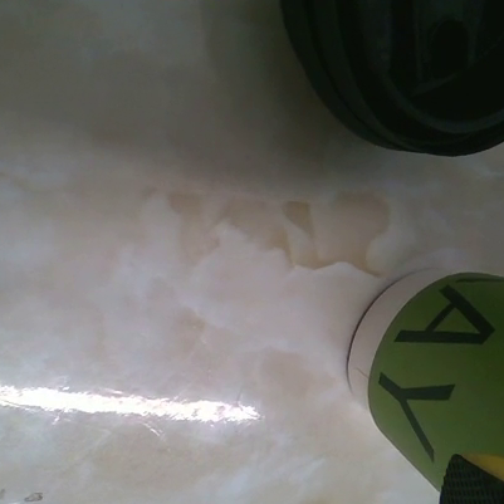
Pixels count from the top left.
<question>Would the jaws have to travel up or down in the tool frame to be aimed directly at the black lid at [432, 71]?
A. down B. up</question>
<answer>B</answer>
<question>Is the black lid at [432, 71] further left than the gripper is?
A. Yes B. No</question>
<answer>B</answer>
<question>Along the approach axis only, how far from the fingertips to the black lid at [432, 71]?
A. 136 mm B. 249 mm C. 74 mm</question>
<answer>C</answer>
